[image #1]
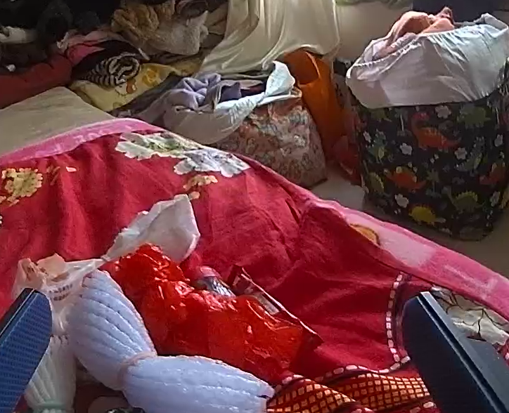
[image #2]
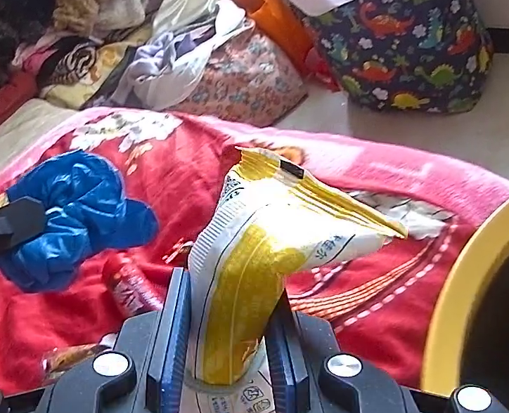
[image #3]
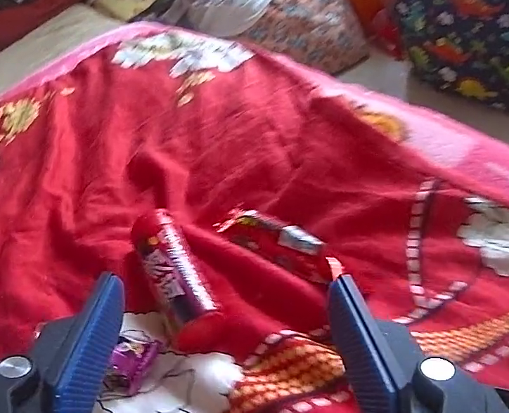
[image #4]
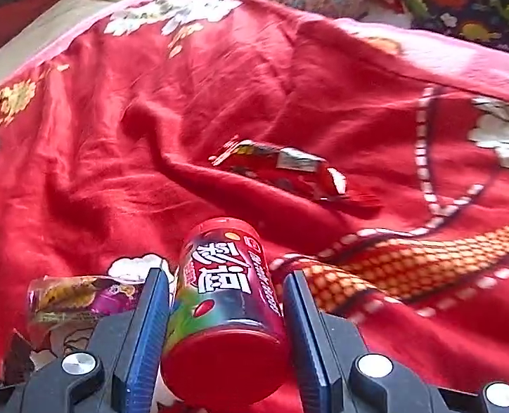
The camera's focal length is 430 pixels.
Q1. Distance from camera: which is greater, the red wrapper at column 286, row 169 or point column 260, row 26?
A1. point column 260, row 26

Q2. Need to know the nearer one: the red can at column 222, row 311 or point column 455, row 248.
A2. red can at column 222, row 311

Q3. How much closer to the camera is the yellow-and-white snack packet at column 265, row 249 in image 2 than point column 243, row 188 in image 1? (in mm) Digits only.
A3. 389

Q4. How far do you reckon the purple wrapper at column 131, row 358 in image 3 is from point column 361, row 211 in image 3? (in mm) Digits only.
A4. 159

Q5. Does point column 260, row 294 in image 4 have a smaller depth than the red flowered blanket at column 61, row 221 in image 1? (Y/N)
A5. Y

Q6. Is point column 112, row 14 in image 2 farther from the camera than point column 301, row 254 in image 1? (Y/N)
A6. Y

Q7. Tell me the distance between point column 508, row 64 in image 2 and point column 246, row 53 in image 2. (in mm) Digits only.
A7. 902

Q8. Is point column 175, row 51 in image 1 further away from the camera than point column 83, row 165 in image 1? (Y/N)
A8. Y

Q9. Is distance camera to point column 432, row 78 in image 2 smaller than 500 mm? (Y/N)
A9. N

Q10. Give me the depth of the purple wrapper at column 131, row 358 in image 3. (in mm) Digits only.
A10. 209

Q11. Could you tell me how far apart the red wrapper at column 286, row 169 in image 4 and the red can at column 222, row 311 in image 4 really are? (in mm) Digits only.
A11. 140

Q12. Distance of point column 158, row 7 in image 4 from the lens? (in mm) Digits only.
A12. 595

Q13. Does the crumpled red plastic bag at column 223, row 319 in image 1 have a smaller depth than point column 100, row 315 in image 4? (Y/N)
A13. N

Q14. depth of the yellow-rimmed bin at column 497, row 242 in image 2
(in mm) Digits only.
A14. 217

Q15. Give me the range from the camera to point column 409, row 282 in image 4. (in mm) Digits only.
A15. 170

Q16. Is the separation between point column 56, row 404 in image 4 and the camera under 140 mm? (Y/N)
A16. Y

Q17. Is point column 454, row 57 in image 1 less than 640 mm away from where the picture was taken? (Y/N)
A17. N

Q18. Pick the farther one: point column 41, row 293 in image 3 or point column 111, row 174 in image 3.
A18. point column 111, row 174 in image 3

